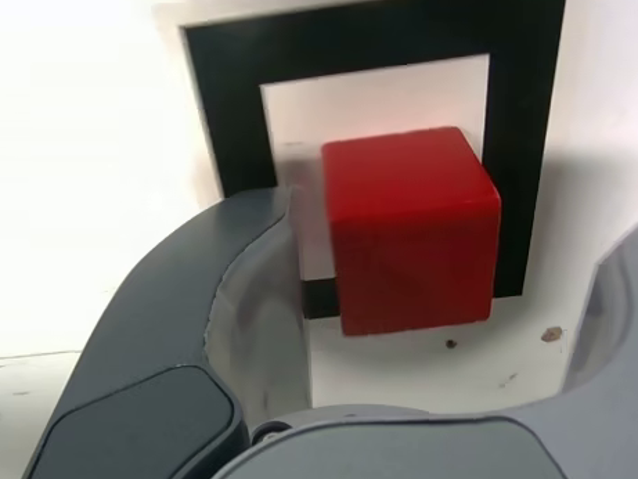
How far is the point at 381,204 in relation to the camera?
0.129 metres

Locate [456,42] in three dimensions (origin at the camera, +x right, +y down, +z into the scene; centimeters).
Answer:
(3.6, -5.1, 14.3)

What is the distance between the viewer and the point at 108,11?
0.133 meters

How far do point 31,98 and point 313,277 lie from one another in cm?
10.2

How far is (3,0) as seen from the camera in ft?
0.425

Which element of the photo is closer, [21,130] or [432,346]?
[21,130]

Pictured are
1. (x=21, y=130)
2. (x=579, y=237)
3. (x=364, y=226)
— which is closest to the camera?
(x=364, y=226)

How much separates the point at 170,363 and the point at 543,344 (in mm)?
175

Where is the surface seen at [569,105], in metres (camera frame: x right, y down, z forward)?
(0.070, -0.038, 0.155)

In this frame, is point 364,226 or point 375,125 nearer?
point 364,226

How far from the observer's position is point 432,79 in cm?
14.8

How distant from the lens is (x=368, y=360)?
21.2 cm

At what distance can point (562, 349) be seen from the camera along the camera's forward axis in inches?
8.44

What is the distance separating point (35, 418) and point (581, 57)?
0.241 meters

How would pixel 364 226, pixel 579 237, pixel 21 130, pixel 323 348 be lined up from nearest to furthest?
pixel 364 226 < pixel 21 130 < pixel 579 237 < pixel 323 348

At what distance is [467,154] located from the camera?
0.471 ft

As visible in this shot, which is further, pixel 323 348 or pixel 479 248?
pixel 323 348

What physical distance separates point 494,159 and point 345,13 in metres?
0.063

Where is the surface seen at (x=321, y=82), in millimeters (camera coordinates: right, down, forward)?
(1, -43, 147)

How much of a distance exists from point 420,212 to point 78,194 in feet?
0.341

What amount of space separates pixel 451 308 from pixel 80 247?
0.387 ft

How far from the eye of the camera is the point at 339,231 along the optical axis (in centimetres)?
12.7

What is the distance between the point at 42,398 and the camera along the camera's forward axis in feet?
0.708
